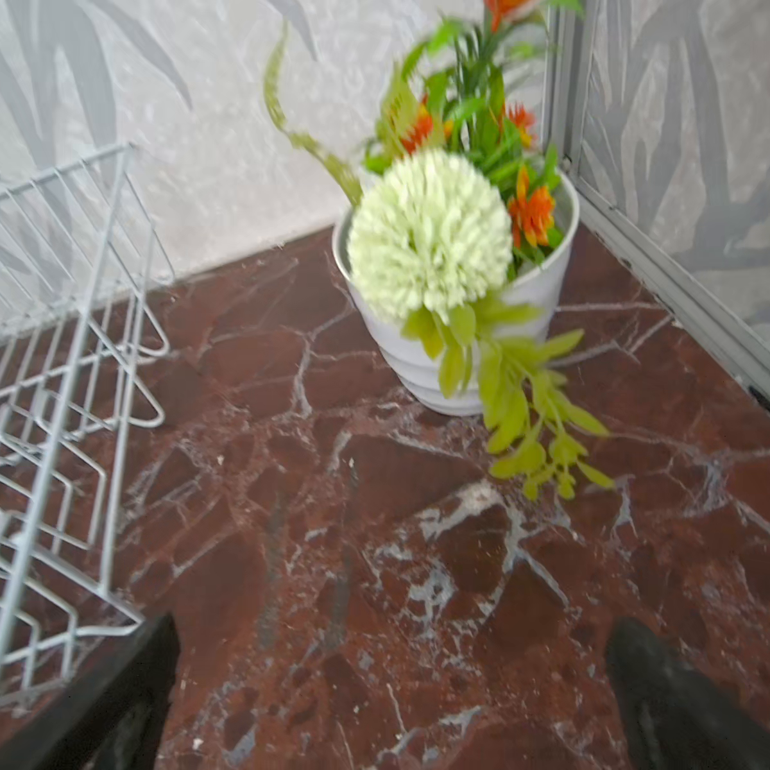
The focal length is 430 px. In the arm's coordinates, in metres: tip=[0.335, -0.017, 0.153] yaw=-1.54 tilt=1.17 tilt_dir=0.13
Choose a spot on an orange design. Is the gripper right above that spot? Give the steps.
Orange design: at (531, 210)
Spot straight below the gripper: (453, 707)
Offset right in the image ~ 0.068 m
Offset up in the image ~ 0.167 m
Image right, in the arm's axes = (cos(yaw), sin(yaw)) = (cos(-1.54), sin(-1.54)) = (0.031, -1.000)
Image up, in the arm's axes = (-sin(yaw), cos(yaw)) = (1.000, 0.031)
Move = offset right * image right + offset up * image up = 0.068 * (0.031, -1.000) + 0.167 * (1.000, 0.031) = (0.169, -0.063) m
Target = tip + move = (0.335, -0.017) + (0.169, -0.063) = (0.504, -0.080) m
Distance to move = sqrt(0.169**2 + (-0.063)**2) = 0.180 m
Lined up (within 0.02 m)? 0.180 >= 0.02, so no
